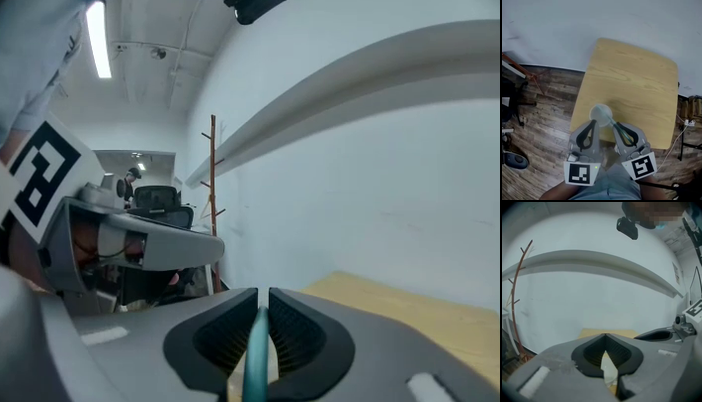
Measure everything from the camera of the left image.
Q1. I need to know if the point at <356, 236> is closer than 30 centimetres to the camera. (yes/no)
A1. no

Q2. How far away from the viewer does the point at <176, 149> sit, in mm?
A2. I'd say 3049 millimetres.

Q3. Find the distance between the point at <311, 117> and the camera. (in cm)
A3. Roughly 61.6 centimetres from the viewpoint.

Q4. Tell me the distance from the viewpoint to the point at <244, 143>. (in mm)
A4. About 1121 millimetres from the camera.

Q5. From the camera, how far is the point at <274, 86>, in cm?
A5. 60.1 centimetres.

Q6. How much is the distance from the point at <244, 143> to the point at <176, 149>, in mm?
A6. Approximately 2569 millimetres.

